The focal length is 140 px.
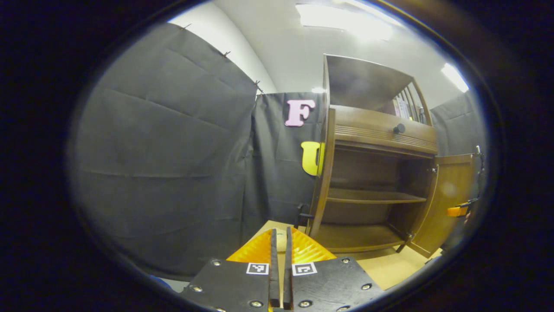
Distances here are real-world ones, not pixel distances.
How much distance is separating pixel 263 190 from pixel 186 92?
1.138m

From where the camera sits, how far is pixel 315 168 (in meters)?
1.228

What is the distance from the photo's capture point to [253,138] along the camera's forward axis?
134.3cm

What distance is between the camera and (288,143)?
1311 millimetres

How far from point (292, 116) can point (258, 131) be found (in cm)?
38.7

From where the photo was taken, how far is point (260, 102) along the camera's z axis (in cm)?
136.4

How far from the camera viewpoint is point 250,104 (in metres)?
1.336

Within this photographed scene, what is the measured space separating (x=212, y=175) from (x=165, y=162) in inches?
15.59

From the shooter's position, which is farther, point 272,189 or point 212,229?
point 272,189

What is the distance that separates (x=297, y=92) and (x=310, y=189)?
1.165 meters

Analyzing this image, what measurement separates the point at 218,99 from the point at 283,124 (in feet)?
2.221

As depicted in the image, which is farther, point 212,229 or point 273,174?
point 273,174

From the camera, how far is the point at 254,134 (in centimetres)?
134.6

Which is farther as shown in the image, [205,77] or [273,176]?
[273,176]

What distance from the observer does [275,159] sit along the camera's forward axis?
4.291 feet

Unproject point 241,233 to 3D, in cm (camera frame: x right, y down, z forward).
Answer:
(-34.6, 85.5, 115.7)

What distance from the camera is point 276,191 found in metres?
1.280

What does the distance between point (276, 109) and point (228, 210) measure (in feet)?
3.915

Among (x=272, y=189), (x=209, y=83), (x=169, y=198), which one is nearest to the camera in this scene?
(x=169, y=198)

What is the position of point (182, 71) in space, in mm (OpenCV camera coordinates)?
(-612, -640, 564)

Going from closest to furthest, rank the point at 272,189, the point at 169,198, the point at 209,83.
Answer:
1. the point at 169,198
2. the point at 209,83
3. the point at 272,189

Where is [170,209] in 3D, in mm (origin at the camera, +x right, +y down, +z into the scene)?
(-606, 331, 569)

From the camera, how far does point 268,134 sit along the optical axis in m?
1.330
